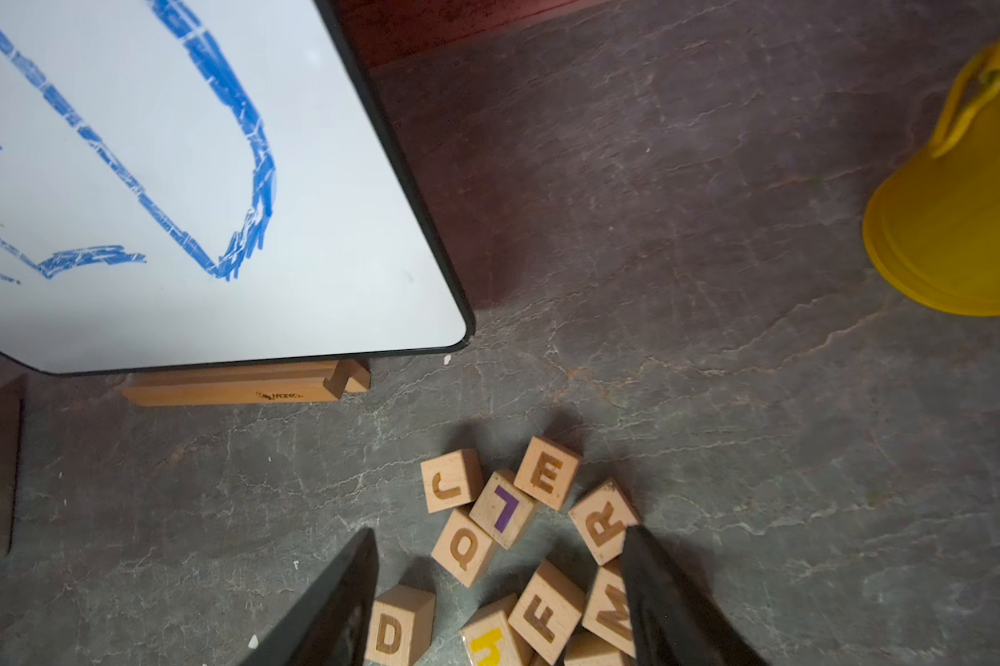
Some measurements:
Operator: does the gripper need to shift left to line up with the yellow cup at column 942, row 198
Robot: no
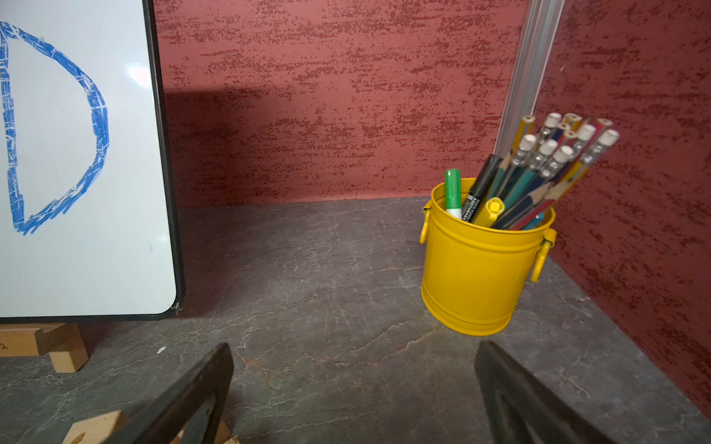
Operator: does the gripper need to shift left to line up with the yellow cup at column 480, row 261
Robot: no
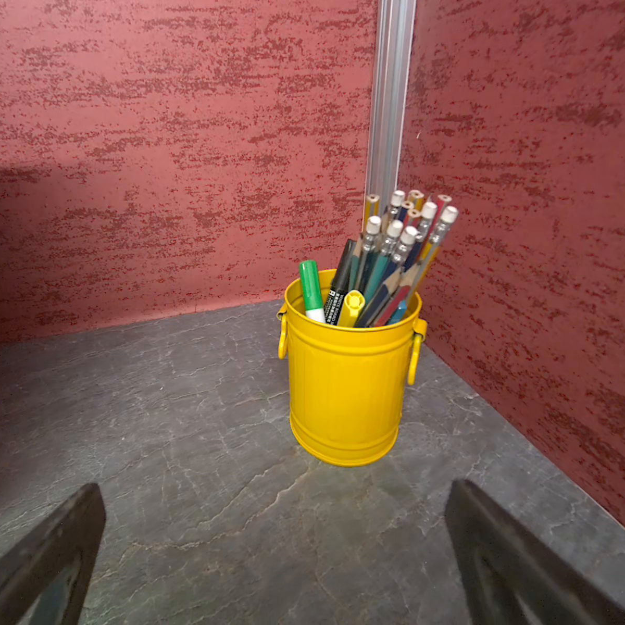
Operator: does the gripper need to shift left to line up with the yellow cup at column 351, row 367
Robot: no
